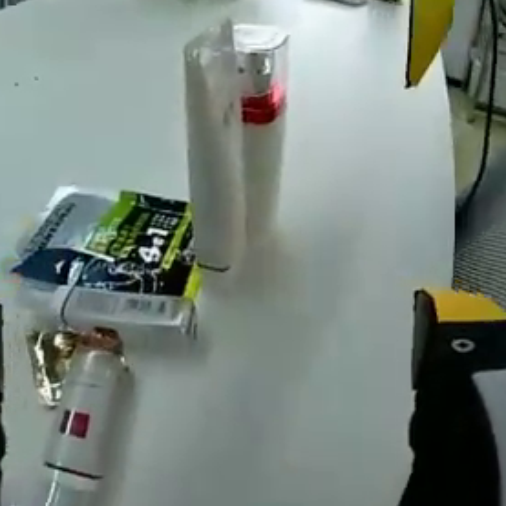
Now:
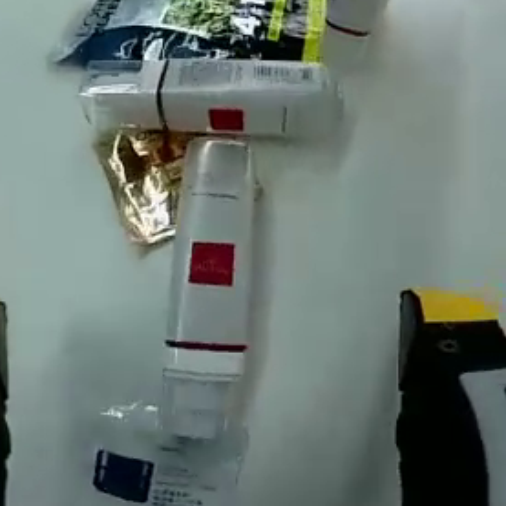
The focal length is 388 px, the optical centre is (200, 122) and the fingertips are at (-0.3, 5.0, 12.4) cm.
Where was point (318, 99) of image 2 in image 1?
[169, 327]
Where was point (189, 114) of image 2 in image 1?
[83, 327]
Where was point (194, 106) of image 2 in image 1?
[85, 323]
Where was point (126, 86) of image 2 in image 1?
[45, 301]
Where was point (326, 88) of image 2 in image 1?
[177, 319]
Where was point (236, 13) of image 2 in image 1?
[141, 243]
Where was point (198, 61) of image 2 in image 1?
[92, 290]
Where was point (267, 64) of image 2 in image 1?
[136, 298]
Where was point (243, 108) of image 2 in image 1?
[116, 329]
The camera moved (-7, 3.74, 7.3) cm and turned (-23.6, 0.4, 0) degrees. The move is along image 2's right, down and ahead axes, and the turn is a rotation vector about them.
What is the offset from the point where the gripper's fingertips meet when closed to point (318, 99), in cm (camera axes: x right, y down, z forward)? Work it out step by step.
In image 1: (169, 327)
Lens distortion: significant, but it mostly cancels in the depth
Corrected for the turn = (169, 327) rotated by (23.6, -0.4, 0) degrees = (170, 151)
Disparity in x = 170 - 318 = -148 px
Pixels from centre = 170 - 200 = -30 px
Depth = (focal length * move right - pixels from centre * move ahead) / disparity = (388 * (-7) - (-30) * 7.3) / (-148) = (-2716 - (-219)) / (-148) = -2497 / (-148) = 16.9 cm
Right of the camera ≈ 5.3 cm
Down from the camera ≈ -1.0 cm
From the fingertips = (right, down, depth) - fingertips = (5.3, -1.0, 16.9) - (-0.3, 5.0, 12.4) = (5.6, -6.0, 4.5) cm
Between the fingers? no
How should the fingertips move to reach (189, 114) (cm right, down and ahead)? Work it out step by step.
In image 1: (83, 327)
Lens distortion: too large to triangulate
Depth ≈ 17.1 cm
Right of the camera = (x - centre x) * depth / focal length = (189 - 200) * 17.1 / 388 = -0.5 cm
Down from the camera = (y - centre y) * depth / focal length = (114 - 122) * 17.1 / 388 = -0.4 cm
From the fingertips = (right, down, depth) - fingertips = (-0.5, -0.4, 17.1) - (-0.3, 5.0, 12.4) = (-0.2, -5.4, 4.7) cm
Between the fingers? no
